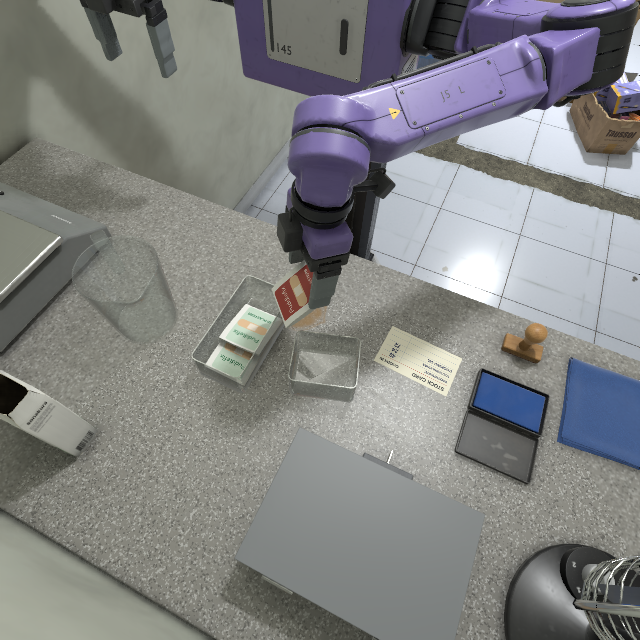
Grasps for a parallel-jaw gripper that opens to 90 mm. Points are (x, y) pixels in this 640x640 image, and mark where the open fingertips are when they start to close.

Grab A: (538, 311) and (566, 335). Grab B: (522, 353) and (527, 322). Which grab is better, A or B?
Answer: B

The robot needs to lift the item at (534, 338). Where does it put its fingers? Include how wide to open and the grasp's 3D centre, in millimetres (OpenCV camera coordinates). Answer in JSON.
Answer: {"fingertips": [[518, 326], [545, 351]], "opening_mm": 56, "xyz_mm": [336, 30, 680]}

